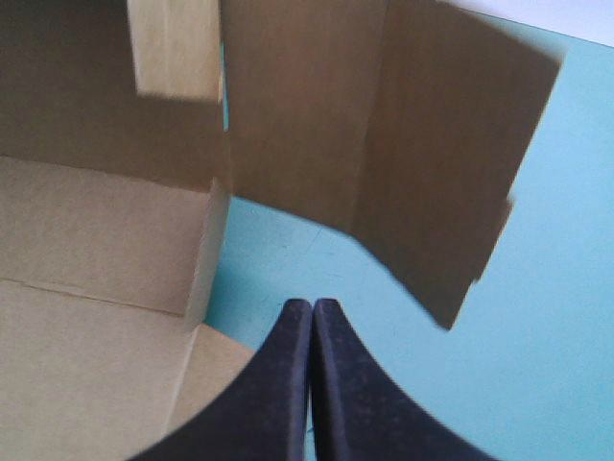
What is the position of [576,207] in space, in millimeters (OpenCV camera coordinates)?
(280, 0, 496)

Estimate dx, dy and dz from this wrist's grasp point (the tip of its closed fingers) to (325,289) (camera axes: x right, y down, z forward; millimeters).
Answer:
(16, 41, 302)

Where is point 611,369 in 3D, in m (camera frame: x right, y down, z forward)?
(0.263, 0.139, 0.411)

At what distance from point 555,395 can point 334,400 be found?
15.65 inches

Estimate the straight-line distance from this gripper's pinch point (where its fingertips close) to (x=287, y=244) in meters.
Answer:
0.323

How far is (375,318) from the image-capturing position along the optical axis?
415 millimetres

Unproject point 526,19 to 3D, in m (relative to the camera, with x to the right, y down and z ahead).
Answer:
(0.295, -0.252, 0.641)

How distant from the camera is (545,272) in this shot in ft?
1.488

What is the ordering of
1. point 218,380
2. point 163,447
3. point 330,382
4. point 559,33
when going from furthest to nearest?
point 559,33 → point 218,380 → point 330,382 → point 163,447

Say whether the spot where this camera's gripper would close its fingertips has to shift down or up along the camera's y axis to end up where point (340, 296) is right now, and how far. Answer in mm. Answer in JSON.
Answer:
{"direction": "down", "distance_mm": 46}

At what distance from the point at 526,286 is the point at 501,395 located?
0.348ft

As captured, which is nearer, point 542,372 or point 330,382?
point 330,382

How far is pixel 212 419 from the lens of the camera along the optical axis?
6.9 centimetres

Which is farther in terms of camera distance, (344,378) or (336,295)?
(336,295)

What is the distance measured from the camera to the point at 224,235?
441 mm

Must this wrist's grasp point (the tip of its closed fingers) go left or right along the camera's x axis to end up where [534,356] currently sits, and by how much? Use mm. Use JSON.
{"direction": "right", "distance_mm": 195}

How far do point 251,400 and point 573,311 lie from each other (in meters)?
0.444

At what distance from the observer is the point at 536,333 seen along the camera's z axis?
42.1 cm

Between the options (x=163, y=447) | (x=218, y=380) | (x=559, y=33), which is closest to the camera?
(x=163, y=447)

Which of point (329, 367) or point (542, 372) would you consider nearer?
point (329, 367)

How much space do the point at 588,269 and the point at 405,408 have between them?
0.464 m

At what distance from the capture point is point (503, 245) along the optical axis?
1.528 feet

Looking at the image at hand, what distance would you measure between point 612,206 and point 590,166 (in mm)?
51

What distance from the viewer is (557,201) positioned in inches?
19.61

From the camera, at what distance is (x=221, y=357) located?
1.266ft

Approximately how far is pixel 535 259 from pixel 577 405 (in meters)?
0.131

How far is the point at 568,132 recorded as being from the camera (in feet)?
1.805
